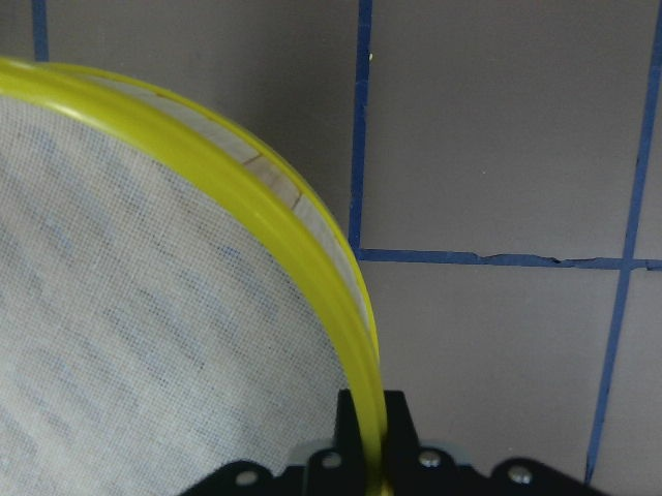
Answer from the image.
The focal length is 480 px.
The distance from the camera to pixel (536, 38) comes out to 14.4 inches.
The range from the camera to pixel (532, 447) is 17.4 inches.
The distance of pixel (12, 62) from pixel (532, 447) is about 18.8 inches.
